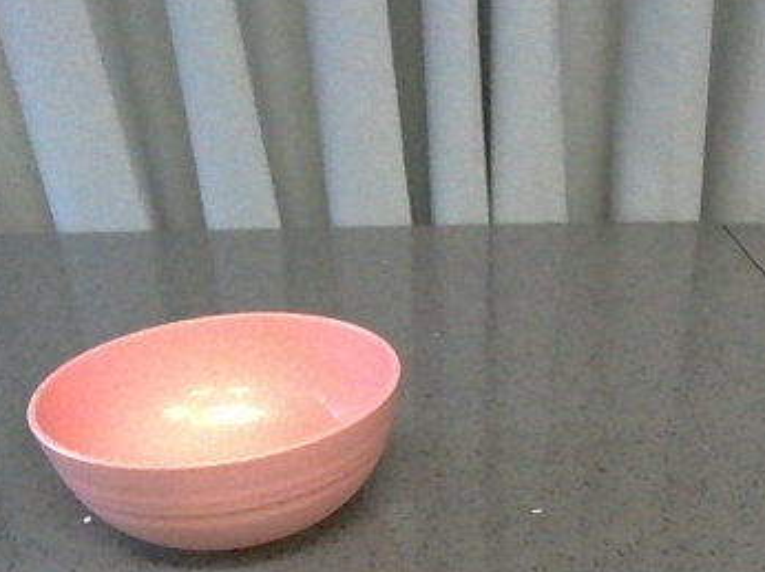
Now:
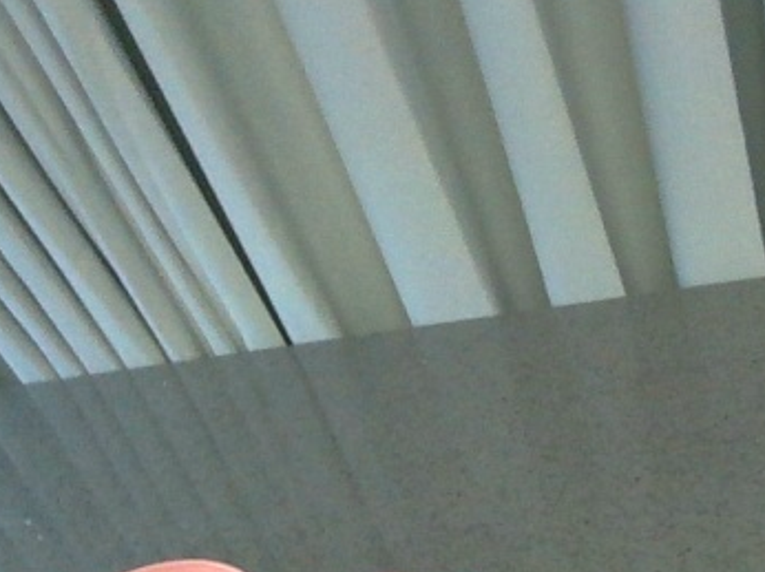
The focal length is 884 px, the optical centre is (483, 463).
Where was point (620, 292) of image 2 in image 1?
[276, 224]
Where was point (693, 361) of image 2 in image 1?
[334, 269]
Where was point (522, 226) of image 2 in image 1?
[187, 148]
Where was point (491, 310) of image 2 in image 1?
[146, 225]
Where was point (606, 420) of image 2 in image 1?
[245, 299]
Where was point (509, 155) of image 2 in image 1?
[180, 69]
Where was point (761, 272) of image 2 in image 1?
[405, 222]
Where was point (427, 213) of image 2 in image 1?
[89, 112]
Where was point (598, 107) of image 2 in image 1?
[269, 40]
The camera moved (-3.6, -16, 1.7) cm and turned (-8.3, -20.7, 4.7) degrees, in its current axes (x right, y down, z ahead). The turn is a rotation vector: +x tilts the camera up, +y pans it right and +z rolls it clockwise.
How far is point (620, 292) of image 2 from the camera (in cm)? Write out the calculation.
Match in image 1: (276, 224)
Lens distortion: small
Without the rotation = (276, 224) rotated by (8.3, 20.7, -4.7) degrees = (573, 91)
Parallax in y = 91 − 292 = -201 px
Pixels from centre = 91 − 463 = -372 px
Depth = (focal length × move down − pixels from centre × move ahead) ÷ parallax = (884 × (-16) − (-372) × 1.7) ÷ (-201) = (-14144 − (-632.4)) ÷ (-201) = -13511.6 ÷ (-201) = 67.2 cm
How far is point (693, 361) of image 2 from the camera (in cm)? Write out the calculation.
Match in image 1: (334, 269)
Lens distortion: small
Without the rotation = (334, 269) rotated by (8.3, 20.7, -4.7) degrees = (636, 128)
Parallax in y = 128 − 361 = -233 px
Pixels from centre = 128 − 463 = -335 px
Depth = (focal length × move down − pixels from centre × move ahead) ÷ parallax = (884 × (-16) − (-335) × 1.7) ÷ (-233) = (-14144 − (-569.5)) ÷ (-233) = -13574.5 ÷ (-233) = 58.3 cm
